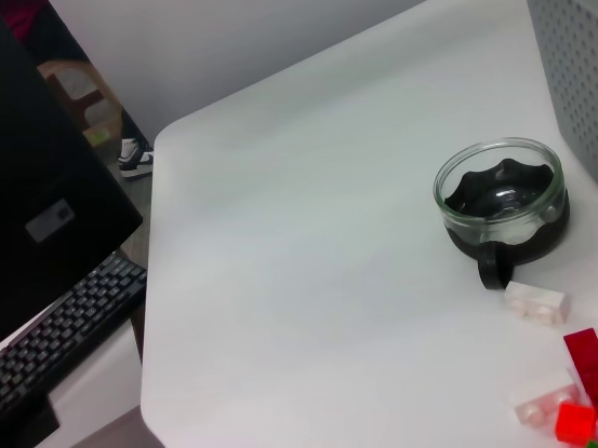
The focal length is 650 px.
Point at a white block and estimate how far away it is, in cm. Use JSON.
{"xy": [535, 399], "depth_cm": 31.1}
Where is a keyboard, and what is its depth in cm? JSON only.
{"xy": [28, 367], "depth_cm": 78.5}
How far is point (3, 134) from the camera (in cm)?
64.4
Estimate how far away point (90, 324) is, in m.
0.802
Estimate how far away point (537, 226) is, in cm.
37.1
